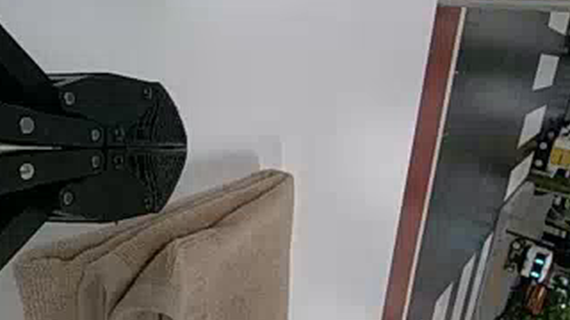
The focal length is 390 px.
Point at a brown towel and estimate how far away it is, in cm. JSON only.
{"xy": [159, 288], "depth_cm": 24.4}
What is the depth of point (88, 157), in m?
0.139
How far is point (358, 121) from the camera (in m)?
0.476
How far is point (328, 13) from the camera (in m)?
0.379
